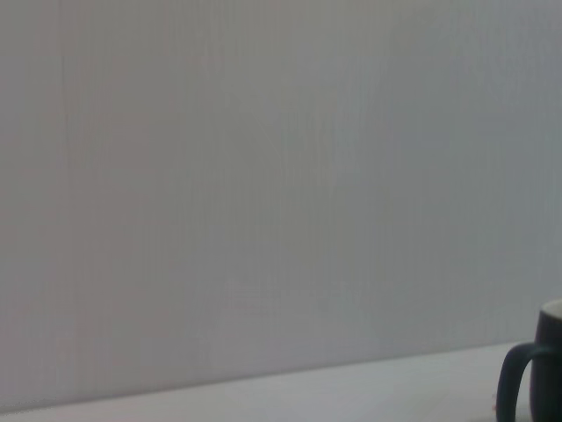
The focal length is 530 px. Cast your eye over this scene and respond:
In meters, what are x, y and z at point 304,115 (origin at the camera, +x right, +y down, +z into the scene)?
(0.027, -0.091, 0.498)

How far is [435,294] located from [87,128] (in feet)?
1.215

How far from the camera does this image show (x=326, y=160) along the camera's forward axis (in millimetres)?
508

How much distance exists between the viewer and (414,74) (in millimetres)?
522

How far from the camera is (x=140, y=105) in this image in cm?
45.8

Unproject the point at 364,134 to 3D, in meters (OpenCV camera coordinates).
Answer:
(0.086, -0.076, 0.516)

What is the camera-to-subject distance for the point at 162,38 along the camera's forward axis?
458 millimetres

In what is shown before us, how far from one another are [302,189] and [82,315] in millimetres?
223

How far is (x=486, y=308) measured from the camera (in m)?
0.570

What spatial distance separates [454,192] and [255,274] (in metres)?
0.222

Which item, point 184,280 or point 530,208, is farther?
point 530,208

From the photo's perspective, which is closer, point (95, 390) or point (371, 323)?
point (95, 390)

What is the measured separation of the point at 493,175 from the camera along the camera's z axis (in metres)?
0.560

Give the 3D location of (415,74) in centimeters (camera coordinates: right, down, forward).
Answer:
(13.6, -13.5, 52.3)

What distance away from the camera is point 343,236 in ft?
1.704

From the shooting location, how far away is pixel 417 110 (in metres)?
0.529

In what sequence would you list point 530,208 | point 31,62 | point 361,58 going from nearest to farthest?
point 31,62
point 361,58
point 530,208

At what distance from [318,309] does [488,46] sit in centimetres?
31.2

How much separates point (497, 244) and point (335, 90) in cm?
24.1

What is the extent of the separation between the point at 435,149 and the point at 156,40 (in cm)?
28.6

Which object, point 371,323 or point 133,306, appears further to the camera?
point 371,323

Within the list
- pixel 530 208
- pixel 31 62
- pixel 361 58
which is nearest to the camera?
pixel 31 62

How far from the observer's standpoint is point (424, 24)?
51.7cm
